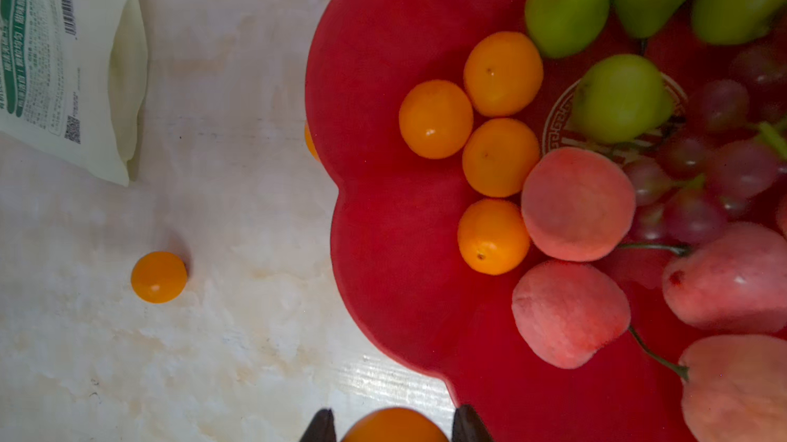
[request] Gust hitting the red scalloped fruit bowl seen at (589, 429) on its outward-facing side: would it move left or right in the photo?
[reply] Left.
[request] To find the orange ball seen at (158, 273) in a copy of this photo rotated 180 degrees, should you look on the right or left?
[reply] Right.
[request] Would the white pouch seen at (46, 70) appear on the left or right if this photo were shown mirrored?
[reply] Right.
